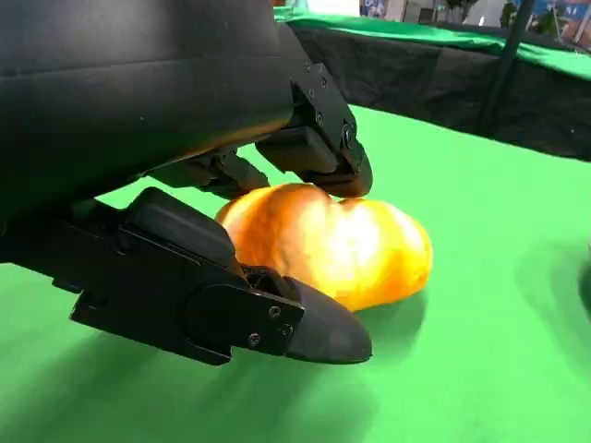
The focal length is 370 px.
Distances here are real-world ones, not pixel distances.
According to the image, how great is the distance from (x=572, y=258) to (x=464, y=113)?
633 millimetres

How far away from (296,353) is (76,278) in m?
0.056

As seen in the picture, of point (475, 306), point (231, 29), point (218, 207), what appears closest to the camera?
point (231, 29)

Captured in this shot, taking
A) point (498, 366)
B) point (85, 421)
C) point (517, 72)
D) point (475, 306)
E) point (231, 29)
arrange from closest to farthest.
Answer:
point (231, 29), point (85, 421), point (498, 366), point (475, 306), point (517, 72)

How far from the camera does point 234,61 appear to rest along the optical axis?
7.6cm

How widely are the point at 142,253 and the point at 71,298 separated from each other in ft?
0.366

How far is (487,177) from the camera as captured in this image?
1.188ft

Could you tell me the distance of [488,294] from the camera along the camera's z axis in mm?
196

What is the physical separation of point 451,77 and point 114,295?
2.745ft

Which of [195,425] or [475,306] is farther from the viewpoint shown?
[475,306]

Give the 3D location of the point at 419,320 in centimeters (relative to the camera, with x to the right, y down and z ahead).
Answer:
(5.7, 4.7, 17.4)

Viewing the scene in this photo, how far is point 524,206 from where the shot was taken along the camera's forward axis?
0.308 meters

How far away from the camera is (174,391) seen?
12.9 cm

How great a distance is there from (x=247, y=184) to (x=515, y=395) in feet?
0.457

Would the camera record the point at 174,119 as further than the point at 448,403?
No

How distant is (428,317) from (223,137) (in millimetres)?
142

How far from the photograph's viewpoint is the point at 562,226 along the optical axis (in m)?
0.281

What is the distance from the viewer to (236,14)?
0.252 feet

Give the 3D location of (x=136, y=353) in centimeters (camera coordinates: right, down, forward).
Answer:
(-6.4, 5.1, 14.1)

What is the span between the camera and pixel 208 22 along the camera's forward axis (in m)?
0.071

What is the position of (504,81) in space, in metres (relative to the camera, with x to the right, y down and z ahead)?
(0.418, -0.291, 0.739)

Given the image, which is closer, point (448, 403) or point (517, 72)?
point (448, 403)

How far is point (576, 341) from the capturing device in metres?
0.172
